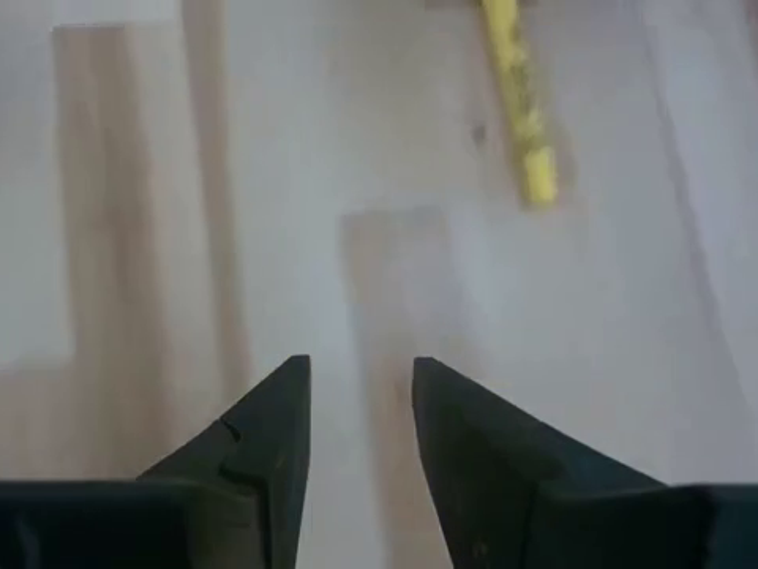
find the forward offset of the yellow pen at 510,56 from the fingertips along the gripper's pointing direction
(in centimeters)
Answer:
11.2 centimeters
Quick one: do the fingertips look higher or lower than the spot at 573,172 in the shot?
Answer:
lower
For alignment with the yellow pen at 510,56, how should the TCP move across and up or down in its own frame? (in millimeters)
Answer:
right: 62 millimeters, then up: 70 millimeters
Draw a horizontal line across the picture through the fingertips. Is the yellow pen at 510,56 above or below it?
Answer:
above
